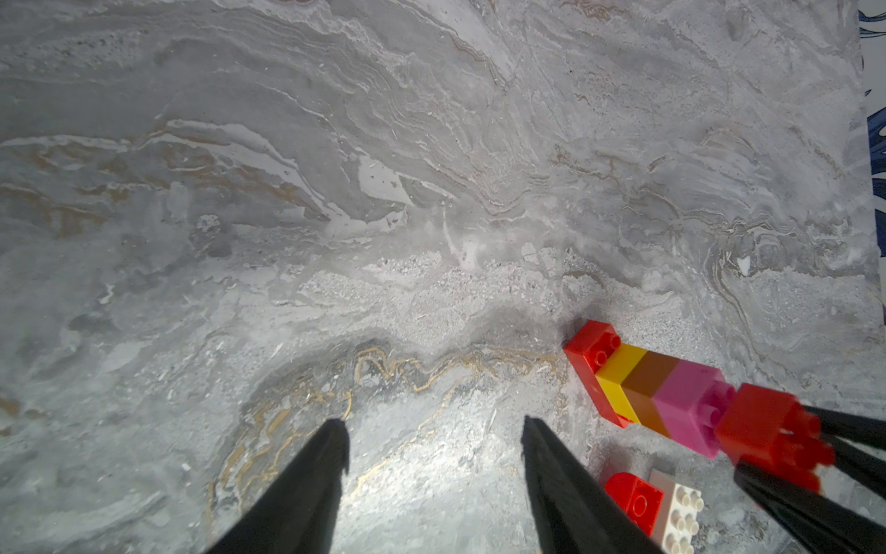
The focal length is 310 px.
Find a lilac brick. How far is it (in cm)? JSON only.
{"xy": [693, 399], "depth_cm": 16.1}
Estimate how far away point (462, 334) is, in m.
0.195
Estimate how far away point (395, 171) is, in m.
0.182
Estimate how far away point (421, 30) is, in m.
0.190
